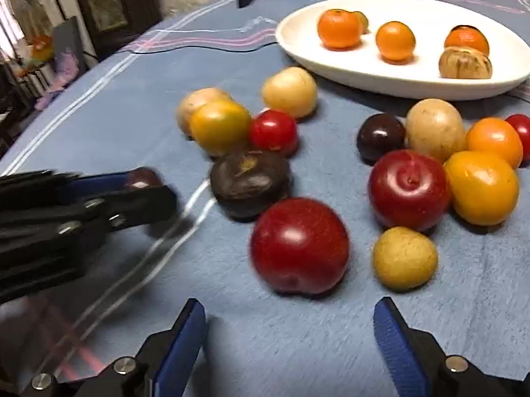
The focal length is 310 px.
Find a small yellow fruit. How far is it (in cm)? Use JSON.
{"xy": [403, 257], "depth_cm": 11.5}
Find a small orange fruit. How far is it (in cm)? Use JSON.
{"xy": [462, 35], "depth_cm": 20.3}
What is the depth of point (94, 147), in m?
0.250
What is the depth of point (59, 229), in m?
0.083
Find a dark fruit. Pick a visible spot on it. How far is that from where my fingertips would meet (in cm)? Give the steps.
Where the fingertips would meet: at (294, 310), depth ~ 12.9 cm
Dark fruit: at (252, 180), depth ~ 15.4 cm
Ahead = object depth - fingertip depth = 15.4 - 12.9 = 2.5 cm
Right of the fingertips ~ -2.1 cm
Down from the fingertips ~ -5.8 cm
Total distance = sqrt(ahead**2 + right**2 + down**2) = sqrt(2.5**2 + (-2.1)**2 + (-5.8)**2) = 6.7 cm
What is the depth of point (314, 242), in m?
0.113
